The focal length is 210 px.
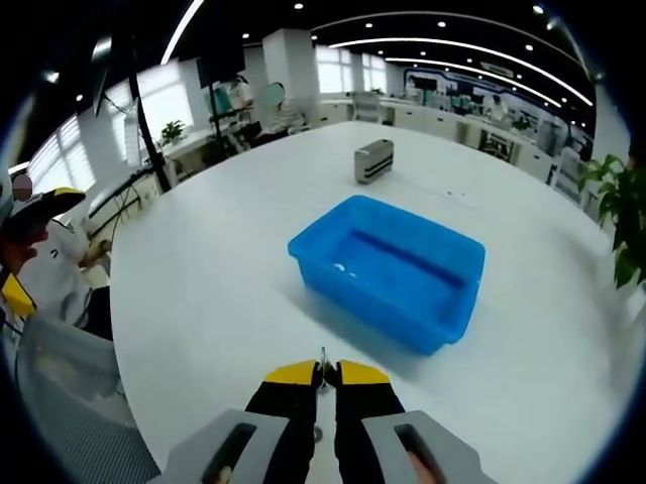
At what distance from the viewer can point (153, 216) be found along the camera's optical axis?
1.351 feet

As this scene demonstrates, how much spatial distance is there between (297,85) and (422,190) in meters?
4.05

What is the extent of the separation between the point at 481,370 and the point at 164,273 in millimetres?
418

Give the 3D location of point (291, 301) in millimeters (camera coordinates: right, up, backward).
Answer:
(-35, -45, -214)

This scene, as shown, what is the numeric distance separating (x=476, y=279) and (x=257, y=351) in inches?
8.11

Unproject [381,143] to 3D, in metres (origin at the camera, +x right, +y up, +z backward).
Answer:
(0.112, 0.231, -0.373)

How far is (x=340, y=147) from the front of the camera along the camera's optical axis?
580 millimetres

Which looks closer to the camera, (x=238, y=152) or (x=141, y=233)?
(x=141, y=233)

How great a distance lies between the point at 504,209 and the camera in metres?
0.31

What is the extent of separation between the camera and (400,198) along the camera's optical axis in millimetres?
343

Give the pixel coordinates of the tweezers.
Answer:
[323,363]

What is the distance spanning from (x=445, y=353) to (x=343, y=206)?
0.622ft

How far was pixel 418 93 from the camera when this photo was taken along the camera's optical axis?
139.68 inches

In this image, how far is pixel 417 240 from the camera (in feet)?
0.74

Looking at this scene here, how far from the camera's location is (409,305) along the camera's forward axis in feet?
0.65

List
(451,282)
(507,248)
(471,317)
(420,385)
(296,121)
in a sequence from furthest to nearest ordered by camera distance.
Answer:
(296,121)
(507,248)
(451,282)
(471,317)
(420,385)

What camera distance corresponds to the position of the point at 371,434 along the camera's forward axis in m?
0.04

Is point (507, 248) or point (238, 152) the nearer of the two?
point (507, 248)
